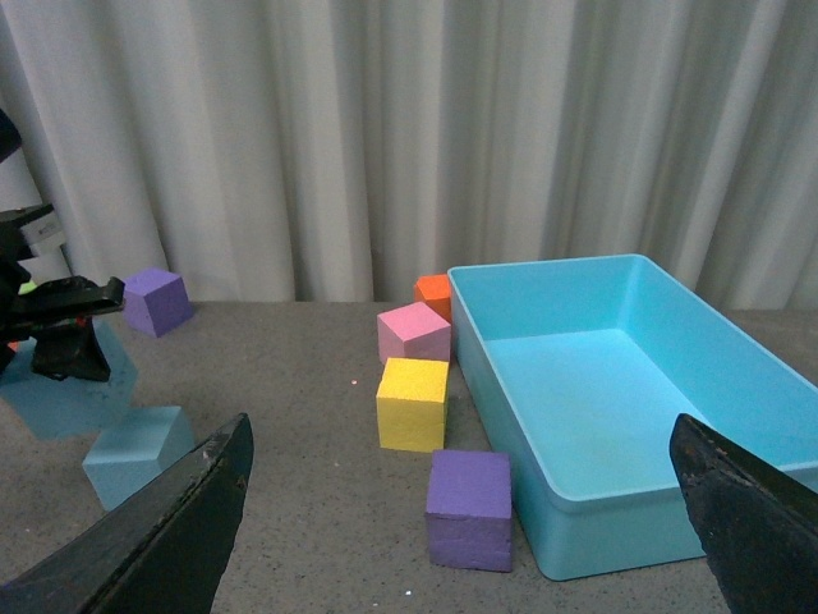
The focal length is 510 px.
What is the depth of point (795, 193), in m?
0.604
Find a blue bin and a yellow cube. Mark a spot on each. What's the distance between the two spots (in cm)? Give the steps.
Blue bin: at (586, 352), depth ~ 58.6 cm
Yellow cube: at (413, 389), depth ~ 43.1 cm
Gap in the image plane ~ 20.1 cm
Depth gap = 58.6 - 43.1 = 15.5 cm
Total distance = sqrt(gap in the image plane**2 + depth gap**2) = sqrt(20.1**2 + 15.5**2) = 25.4 cm
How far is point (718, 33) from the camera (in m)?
0.562
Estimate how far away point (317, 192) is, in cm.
63.5
